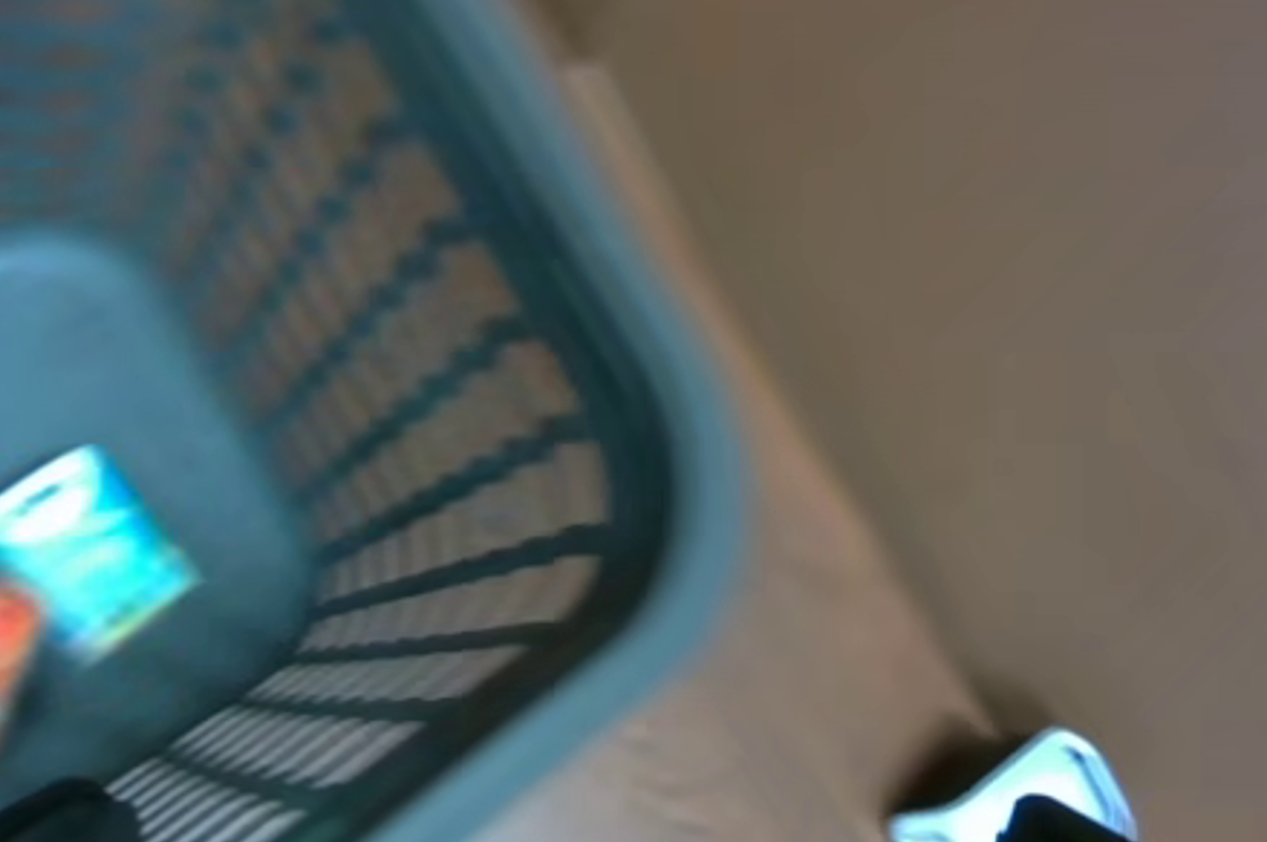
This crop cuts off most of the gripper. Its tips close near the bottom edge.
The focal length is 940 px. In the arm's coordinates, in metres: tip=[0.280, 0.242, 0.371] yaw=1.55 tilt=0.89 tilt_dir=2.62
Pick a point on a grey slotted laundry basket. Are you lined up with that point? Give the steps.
Grey slotted laundry basket: pixel (191, 226)
Spot straight below the gripper: (158, 802)
Error right in the image ≈ -0.010 m, after correcting for the viewing angle (in raw pixels, the point is right of the landing spot)
Error up in the image ≈ 0.229 m
Image right, in the arm's axes = (cos(yaw), sin(yaw)) = (cos(1.55), sin(1.55)) = (0.021, 1.000)
Image up, in the arm's axes = (-sin(yaw), cos(yaw)) = (-1.000, 0.021)
Move = error right * image right + error up * image up = -0.010 * (0.021, 1.000) + 0.229 * (-1.000, 0.021) = (-0.229, -0.005) m
Target = tip + move = (0.280, 0.242) + (-0.229, -0.005) = (0.051, 0.237) m
Length of the move = sqrt((-0.229)^2 + (-0.005)^2) = 0.229 m
Lined up (within 0.02 m)? 0.229 >= 0.02, so no
